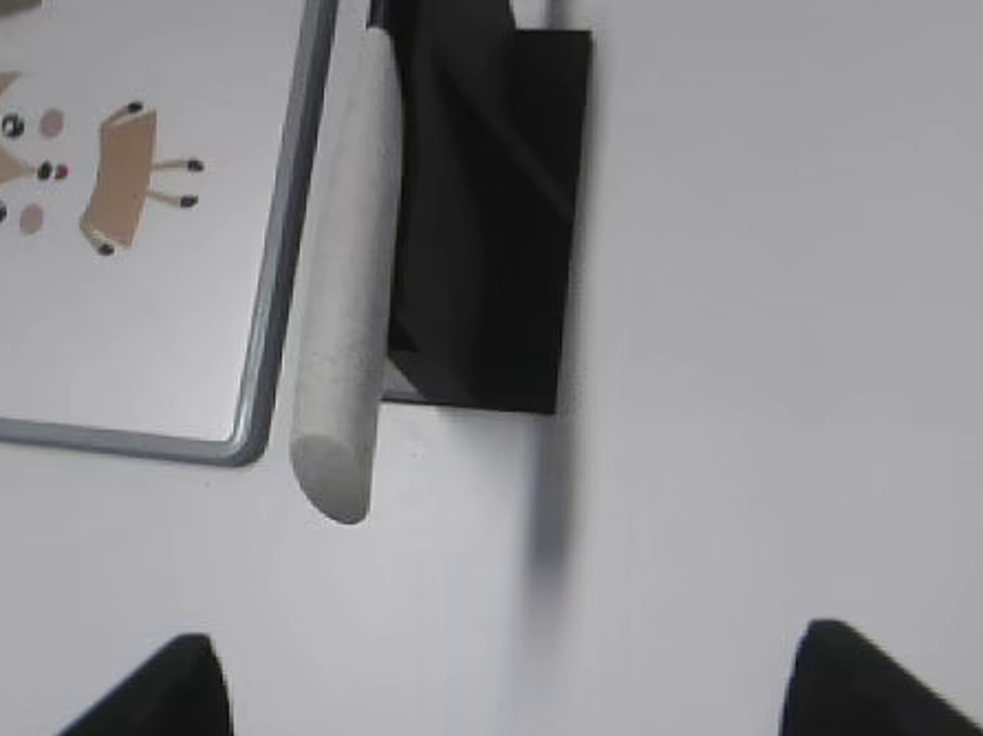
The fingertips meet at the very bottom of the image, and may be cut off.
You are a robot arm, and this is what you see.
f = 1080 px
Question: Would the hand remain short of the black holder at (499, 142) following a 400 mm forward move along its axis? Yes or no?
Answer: No

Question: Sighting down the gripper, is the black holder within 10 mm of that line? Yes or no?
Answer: No

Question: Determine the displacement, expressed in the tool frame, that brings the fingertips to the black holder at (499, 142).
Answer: Right by 2 mm, up by 29 mm, forward by 273 mm

